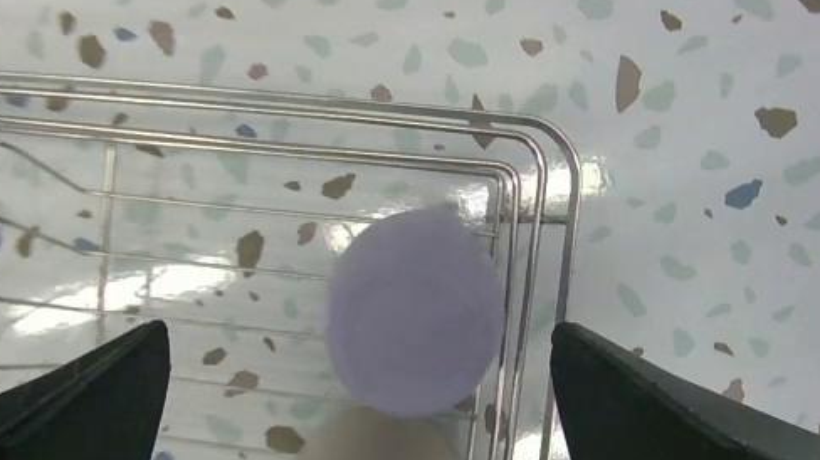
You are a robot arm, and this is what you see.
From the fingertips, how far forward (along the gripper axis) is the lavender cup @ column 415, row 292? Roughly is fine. Something like 4 cm.
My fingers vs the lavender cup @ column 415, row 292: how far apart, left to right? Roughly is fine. Estimate: 2 cm to the right.
